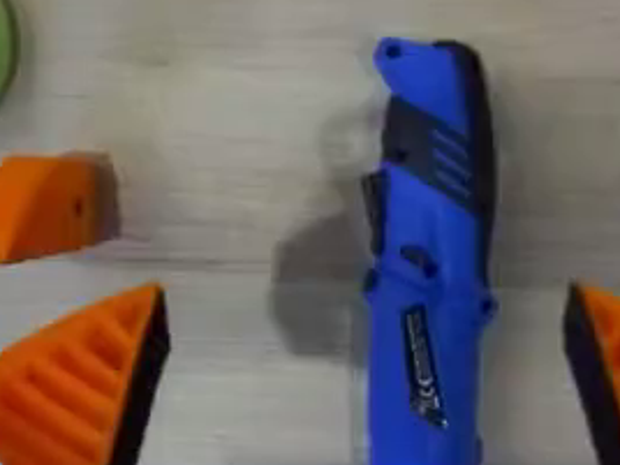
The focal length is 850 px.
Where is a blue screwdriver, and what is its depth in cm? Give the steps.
Position in the image: (433, 181)
Opposite edges: (368, 307), (493, 307)
Size in the image = 493 - 368 = 125 px
Actual size: about 5.2 cm
Depth = focal length * actual size / size in the image = 850 * 5.2 / 125 = 35.4 cm
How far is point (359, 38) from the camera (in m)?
0.367
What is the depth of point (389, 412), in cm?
34.5
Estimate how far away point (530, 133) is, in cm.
36.9
